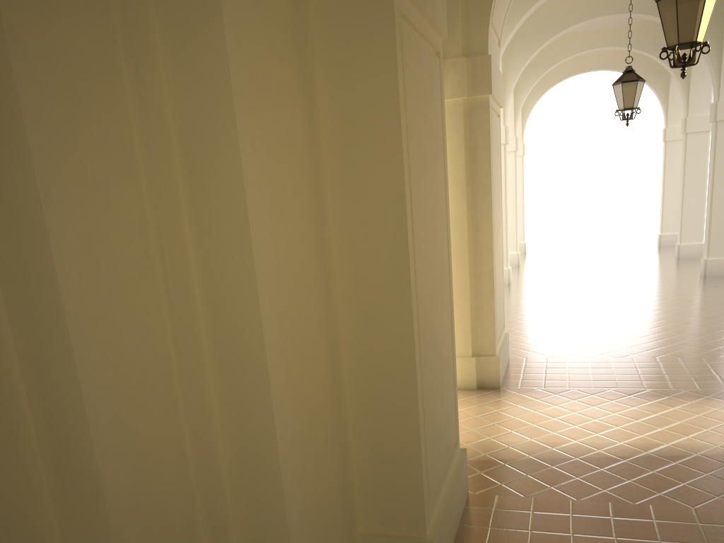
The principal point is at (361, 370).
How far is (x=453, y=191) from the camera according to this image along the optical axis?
24.8ft

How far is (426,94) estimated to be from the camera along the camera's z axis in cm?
391

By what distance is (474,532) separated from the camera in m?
4.76

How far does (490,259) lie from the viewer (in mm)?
7747

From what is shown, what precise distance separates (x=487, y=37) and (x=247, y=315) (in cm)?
591

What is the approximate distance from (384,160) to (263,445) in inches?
65.9

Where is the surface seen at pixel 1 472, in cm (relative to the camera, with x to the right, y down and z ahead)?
(-126, 36, 216)

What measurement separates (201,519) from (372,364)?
1374 mm

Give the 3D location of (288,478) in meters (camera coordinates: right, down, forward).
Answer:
(-0.36, 0.53, 3.02)

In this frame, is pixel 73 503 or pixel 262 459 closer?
pixel 73 503

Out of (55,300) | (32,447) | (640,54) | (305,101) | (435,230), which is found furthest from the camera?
(640,54)

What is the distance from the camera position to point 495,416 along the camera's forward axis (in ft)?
23.4

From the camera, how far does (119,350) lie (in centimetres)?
236

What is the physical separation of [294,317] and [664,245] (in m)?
22.4

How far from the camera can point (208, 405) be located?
289cm

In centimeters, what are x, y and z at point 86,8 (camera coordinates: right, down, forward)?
(-98, -129, 220)

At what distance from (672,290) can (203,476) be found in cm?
1346

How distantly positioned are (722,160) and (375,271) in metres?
14.3

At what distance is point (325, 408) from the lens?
11.5 ft

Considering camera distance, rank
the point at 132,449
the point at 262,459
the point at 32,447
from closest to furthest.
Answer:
the point at 32,447
the point at 132,449
the point at 262,459

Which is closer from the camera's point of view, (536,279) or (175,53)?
(175,53)

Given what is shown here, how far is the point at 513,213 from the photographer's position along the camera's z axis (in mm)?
19692

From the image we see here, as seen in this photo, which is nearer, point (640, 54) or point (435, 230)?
point (435, 230)
